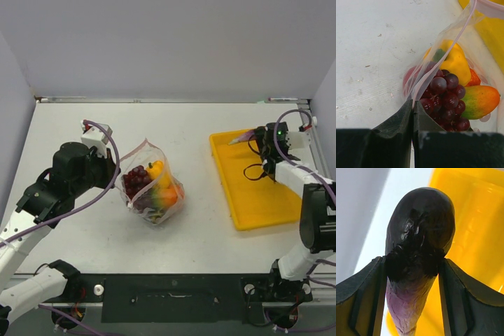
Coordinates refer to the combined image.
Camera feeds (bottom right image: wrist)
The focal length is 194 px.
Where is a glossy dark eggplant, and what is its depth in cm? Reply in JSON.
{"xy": [421, 224], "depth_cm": 11.1}
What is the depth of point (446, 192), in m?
0.223
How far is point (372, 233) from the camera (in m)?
0.449
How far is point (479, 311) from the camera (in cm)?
5.7
